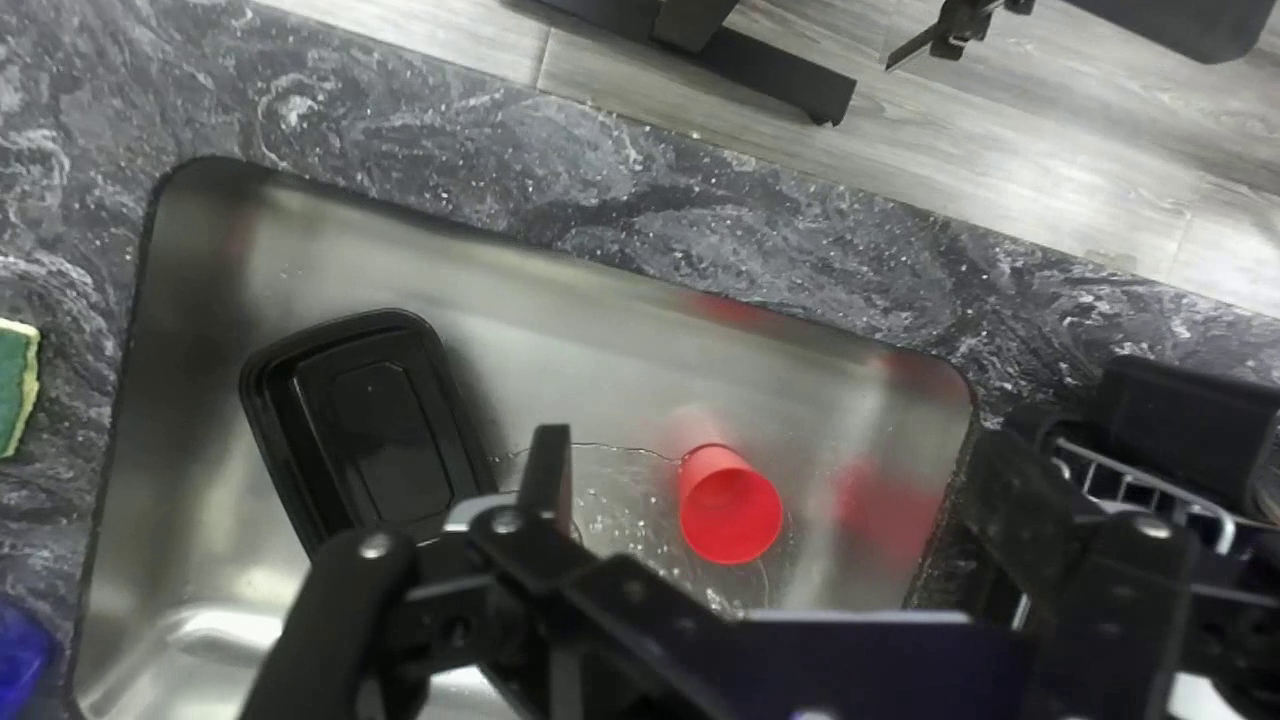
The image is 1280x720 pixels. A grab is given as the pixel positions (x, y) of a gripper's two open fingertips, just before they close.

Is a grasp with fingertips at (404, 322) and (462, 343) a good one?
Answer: No

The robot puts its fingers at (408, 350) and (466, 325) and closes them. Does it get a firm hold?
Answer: Yes

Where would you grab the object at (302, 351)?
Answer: [[292, 306], [316, 376]]

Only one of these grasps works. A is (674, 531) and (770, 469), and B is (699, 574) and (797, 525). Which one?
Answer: A

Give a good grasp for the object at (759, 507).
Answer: [[672, 528], [773, 473]]

